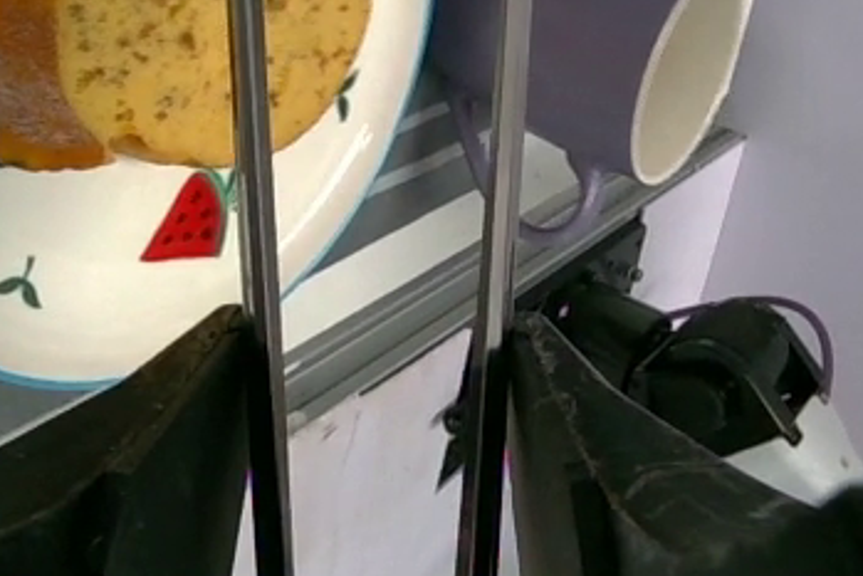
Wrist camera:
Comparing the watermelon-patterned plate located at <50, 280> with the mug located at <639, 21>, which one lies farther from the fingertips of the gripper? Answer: the mug
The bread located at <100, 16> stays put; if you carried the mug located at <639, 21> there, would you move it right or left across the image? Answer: left
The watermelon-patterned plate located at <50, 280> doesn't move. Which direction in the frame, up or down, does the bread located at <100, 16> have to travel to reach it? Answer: down
